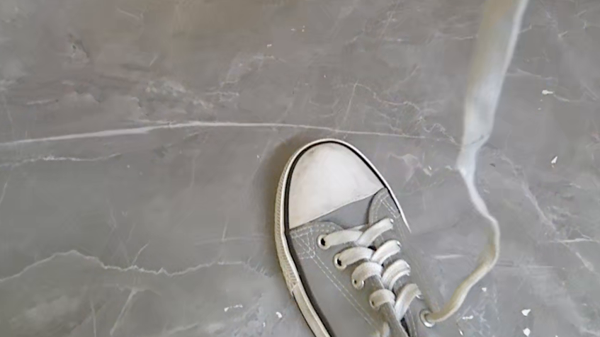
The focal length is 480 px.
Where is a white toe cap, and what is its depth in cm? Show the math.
Location: (334, 177)
Edges: (286, 194), (364, 160)
Span in the image = sqrt((364 - 286)**2 + (194 - 160)**2) = 85 px
Real span ~ 5.9 cm
Depth = focal length * real span / span in the image = 480 * 5.9 / 85 = 33.3 cm
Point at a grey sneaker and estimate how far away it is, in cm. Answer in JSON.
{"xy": [358, 280], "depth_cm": 29.2}
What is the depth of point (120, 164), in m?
0.360
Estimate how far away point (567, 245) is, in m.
0.363
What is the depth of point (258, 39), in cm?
42.9
